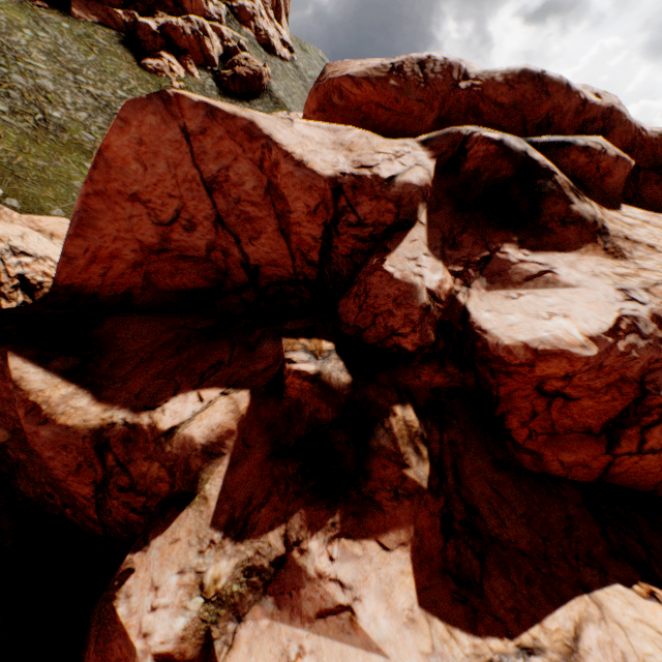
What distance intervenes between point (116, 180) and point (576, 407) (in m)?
23.8

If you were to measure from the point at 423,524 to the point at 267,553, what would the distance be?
5.73 m

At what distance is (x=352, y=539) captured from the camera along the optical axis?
12.0 metres

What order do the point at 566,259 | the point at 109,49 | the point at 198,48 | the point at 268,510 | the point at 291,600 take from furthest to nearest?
the point at 198,48
the point at 109,49
the point at 566,259
the point at 268,510
the point at 291,600

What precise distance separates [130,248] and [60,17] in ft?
156

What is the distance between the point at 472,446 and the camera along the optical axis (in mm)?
14109

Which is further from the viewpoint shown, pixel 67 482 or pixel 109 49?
pixel 109 49

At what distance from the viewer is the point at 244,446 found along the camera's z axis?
14.0 meters

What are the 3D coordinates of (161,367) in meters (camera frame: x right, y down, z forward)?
(-7.78, 1.69, 15.23)

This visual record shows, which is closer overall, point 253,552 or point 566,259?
point 253,552

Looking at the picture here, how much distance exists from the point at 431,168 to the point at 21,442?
79.2 ft

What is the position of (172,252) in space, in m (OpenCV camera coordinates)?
(-9.12, -4.49, 19.02)

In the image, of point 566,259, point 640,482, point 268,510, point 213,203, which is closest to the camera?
point 268,510

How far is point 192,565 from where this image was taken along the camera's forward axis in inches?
450

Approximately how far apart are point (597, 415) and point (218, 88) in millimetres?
61897

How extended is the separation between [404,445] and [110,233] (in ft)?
60.2

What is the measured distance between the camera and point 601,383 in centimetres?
1244

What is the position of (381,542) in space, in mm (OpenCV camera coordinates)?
(1809, 7629, 11938)

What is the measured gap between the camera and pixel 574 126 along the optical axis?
21.2m

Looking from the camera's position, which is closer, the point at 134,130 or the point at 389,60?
the point at 134,130

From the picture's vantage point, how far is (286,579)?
1155cm

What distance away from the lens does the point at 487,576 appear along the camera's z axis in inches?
436

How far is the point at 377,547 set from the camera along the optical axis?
1182cm
